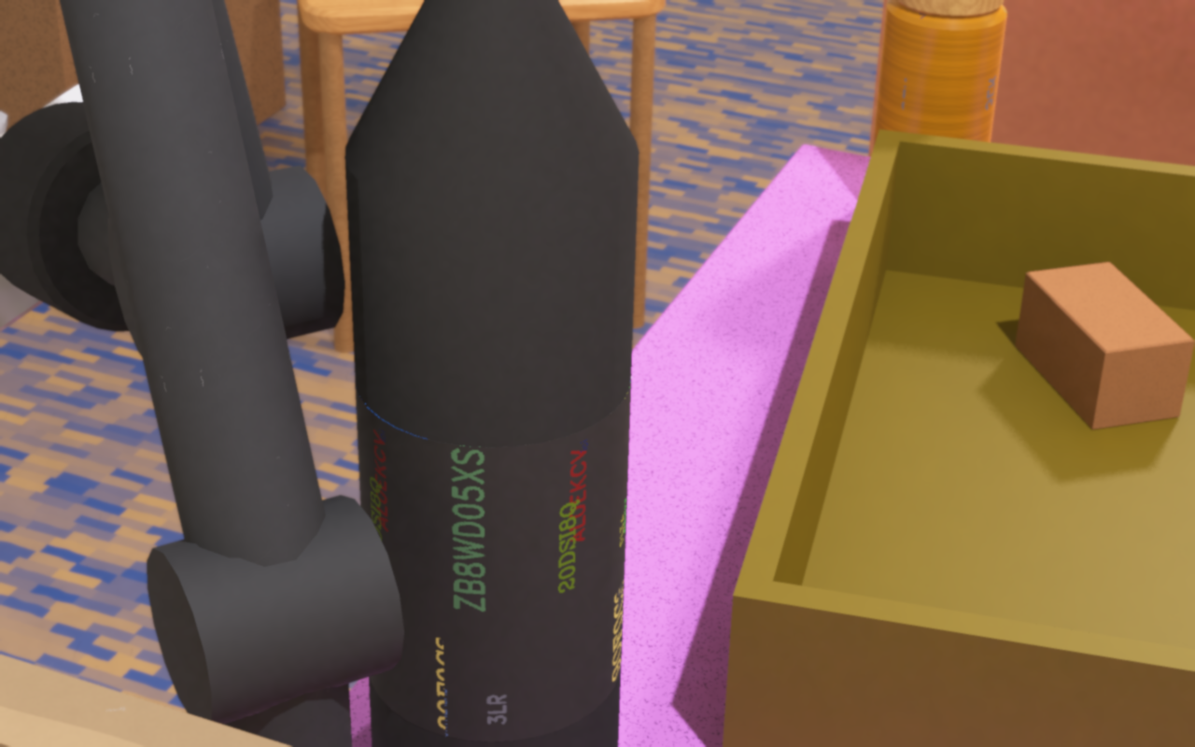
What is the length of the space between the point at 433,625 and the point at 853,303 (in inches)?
11.43

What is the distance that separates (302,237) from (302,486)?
0.088 meters

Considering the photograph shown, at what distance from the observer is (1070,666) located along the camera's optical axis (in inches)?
26.07

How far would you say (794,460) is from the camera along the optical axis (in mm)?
753

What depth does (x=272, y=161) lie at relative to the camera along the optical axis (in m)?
3.089

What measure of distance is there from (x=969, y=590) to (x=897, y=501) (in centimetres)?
6.5

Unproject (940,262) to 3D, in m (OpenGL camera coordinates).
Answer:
(0.174, 0.056, -1.031)

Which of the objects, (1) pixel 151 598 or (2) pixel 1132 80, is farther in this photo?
(2) pixel 1132 80

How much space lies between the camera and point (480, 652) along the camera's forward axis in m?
0.649

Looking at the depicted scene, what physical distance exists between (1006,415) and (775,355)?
115 millimetres

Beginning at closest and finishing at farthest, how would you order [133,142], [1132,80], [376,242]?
[133,142]
[376,242]
[1132,80]

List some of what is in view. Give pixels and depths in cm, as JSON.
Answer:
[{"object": "box", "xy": [1103, 345], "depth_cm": 89.6}]

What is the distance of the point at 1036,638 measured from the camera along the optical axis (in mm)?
665

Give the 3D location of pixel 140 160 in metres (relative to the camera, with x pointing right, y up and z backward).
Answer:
(-0.124, 0.058, -0.553)

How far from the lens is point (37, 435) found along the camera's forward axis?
7.919 ft

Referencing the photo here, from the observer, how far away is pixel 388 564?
580 millimetres

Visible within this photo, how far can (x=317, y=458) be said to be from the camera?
93.90 inches

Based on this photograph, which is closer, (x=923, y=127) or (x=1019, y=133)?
(x=923, y=127)
